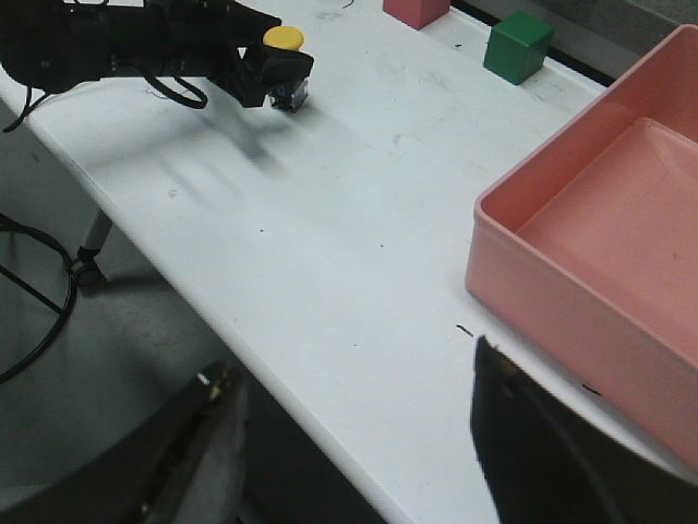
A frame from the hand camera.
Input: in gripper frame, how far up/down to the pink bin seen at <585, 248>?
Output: 8.9 cm down
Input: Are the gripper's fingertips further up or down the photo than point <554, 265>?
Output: down
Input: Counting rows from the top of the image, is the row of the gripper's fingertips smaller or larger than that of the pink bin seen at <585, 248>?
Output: larger
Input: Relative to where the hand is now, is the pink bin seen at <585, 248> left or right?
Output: right
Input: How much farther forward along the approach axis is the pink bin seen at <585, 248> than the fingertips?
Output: around 33.3 cm
